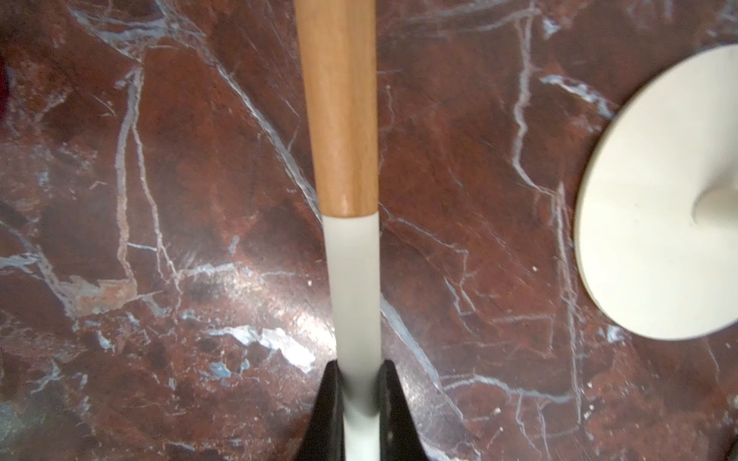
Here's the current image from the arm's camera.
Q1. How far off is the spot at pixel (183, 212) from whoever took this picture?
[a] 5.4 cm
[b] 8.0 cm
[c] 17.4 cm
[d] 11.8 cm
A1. d

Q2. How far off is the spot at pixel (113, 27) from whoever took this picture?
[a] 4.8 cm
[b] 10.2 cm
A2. b

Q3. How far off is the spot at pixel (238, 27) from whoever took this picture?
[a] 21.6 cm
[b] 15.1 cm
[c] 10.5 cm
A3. c

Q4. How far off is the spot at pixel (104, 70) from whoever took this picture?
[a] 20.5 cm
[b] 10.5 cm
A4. b

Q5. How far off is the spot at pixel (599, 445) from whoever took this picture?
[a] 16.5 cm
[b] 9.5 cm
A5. a

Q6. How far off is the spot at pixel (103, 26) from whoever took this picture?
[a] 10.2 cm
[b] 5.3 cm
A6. a

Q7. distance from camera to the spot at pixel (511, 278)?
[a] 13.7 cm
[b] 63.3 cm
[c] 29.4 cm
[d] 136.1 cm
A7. a

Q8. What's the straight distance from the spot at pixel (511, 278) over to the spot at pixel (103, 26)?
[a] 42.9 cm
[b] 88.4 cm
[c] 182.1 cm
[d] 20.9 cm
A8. d

